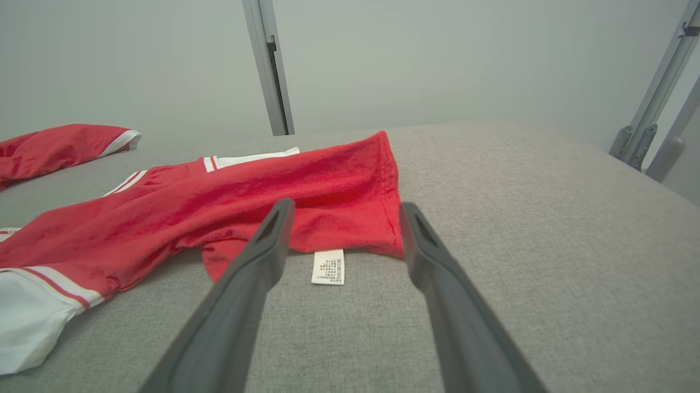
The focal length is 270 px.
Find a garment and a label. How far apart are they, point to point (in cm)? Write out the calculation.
Garment: at (83, 252), depth ≈ 22.1 cm
Label: at (329, 260), depth ≈ 21.8 cm
Offset in the image plane ≈ 21.1 cm
Depth offset = 22.1 - 21.8 = 0.3 cm
Total distance = √(offset in the image plane² + depth offset²) = √(21.1² + 0.3²) = 21.1 cm
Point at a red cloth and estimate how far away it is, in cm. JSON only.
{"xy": [52, 149], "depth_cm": 41.9}
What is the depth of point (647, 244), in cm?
21.9
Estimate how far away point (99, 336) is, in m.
0.181
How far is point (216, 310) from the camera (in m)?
0.062
